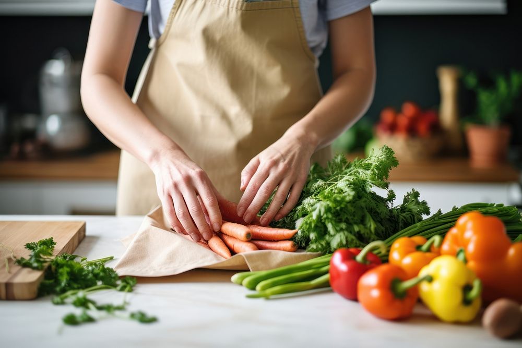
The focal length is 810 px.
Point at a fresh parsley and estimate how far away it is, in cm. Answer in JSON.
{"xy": [351, 205], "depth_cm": 123.2}
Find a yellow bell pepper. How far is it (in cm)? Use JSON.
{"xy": [450, 289], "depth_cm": 107.8}
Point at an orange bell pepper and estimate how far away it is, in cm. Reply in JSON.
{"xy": [389, 291], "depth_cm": 108.9}
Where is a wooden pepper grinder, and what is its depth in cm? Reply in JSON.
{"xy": [450, 108], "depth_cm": 278.1}
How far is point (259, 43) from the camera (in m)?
1.558
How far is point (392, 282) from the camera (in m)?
1.095
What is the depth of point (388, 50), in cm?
296.5
